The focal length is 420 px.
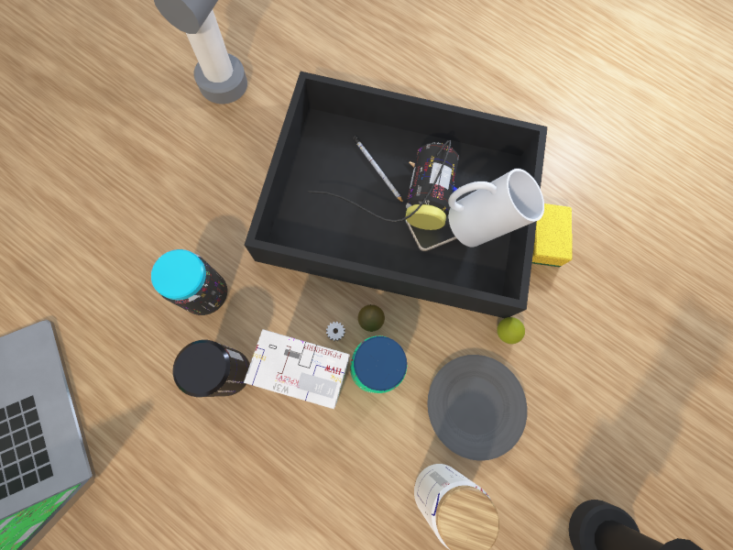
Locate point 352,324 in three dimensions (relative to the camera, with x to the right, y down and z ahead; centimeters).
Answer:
(-2.1, 7.4, 63.1)

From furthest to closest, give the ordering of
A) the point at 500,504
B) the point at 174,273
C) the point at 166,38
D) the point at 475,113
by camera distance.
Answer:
the point at 166,38
the point at 475,113
the point at 500,504
the point at 174,273

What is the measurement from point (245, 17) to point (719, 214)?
0.91 metres

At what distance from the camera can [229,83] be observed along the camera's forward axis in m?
0.69

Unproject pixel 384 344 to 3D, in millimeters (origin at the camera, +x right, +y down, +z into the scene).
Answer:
(22, 85, 512)

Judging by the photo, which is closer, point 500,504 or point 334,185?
point 500,504

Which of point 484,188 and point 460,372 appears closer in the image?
point 484,188

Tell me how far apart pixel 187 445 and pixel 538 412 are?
50.0 centimetres

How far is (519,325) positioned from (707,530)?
37.9cm

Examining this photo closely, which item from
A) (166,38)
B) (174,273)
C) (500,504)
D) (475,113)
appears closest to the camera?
(174,273)

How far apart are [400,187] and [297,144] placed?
0.19 metres

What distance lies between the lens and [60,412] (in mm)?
565

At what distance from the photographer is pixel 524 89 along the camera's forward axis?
2.509 feet

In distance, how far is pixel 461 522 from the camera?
437mm

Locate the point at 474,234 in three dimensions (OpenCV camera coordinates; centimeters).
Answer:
(15.4, -5.8, 59.6)

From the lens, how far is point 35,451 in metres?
0.55

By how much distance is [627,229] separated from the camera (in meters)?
0.70

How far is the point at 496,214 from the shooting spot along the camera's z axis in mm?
554

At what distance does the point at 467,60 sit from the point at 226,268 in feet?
1.89

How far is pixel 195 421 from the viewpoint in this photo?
1.912 feet

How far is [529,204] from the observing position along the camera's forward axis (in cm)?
58.7

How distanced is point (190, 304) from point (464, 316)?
0.40 metres

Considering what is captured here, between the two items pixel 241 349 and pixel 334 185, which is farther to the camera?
pixel 334 185
